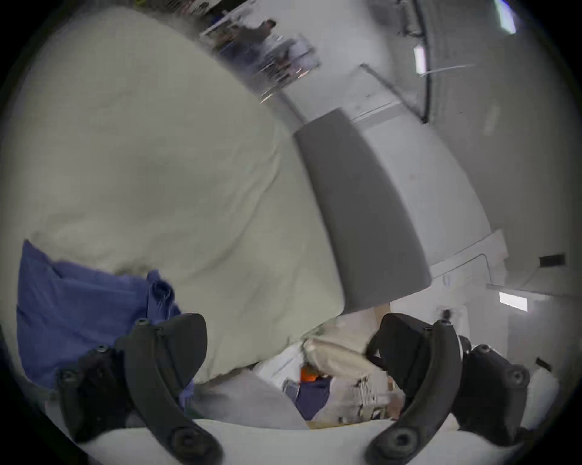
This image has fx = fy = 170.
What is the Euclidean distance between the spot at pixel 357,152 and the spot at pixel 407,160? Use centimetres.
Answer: 734.3
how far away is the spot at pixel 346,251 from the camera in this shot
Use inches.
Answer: 37.7
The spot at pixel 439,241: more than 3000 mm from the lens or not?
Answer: Yes.
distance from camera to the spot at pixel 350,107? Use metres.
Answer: 6.323
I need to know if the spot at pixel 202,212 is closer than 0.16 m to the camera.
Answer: No.
